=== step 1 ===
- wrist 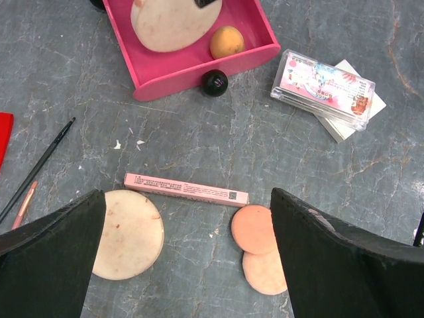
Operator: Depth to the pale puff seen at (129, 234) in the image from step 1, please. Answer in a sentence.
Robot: The pale puff seen at (129, 234) in the image from step 1 sits about 0.280 m away.
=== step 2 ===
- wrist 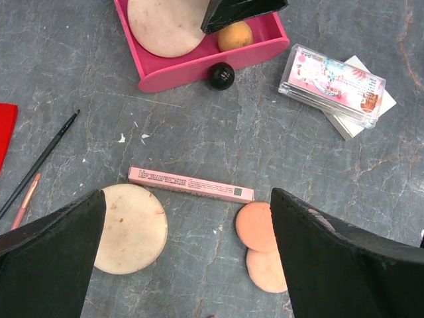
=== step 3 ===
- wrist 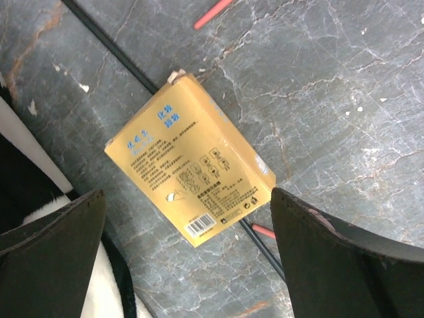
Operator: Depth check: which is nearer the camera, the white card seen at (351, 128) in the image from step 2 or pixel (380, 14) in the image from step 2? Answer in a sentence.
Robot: Pretty sure it's the white card seen at (351, 128) in the image from step 2.
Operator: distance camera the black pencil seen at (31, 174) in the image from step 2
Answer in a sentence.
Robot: I'd say 0.281 m.
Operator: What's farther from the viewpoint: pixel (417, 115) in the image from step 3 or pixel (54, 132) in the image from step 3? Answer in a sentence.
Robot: Pixel (54, 132) in the image from step 3 sits farther back.
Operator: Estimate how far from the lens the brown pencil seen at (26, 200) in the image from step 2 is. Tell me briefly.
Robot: Close to 0.273 m.
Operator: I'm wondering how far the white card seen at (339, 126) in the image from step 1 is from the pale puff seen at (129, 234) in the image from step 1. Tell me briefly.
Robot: Around 0.267 m, point to point.
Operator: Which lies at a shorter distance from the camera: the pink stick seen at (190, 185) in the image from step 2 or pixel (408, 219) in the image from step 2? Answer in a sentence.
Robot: The closer one is the pink stick seen at (190, 185) in the image from step 2.
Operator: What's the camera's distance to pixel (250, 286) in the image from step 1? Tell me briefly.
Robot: 0.302 m or so.
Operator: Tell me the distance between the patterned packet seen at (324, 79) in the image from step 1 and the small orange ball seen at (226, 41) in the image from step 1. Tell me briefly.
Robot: Approximately 0.124 m.
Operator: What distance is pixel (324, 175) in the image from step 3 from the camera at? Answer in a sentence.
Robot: That's 0.200 m.
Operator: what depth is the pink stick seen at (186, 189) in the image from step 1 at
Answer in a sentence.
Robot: It's about 0.293 m away.
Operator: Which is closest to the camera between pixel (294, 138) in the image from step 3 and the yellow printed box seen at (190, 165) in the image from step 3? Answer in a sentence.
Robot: The yellow printed box seen at (190, 165) in the image from step 3 is closer to the camera.
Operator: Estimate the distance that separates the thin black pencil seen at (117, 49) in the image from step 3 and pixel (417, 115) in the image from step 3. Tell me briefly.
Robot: About 0.195 m.
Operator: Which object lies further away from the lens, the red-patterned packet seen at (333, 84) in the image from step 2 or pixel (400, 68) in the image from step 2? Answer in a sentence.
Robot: The more distant is pixel (400, 68) in the image from step 2.
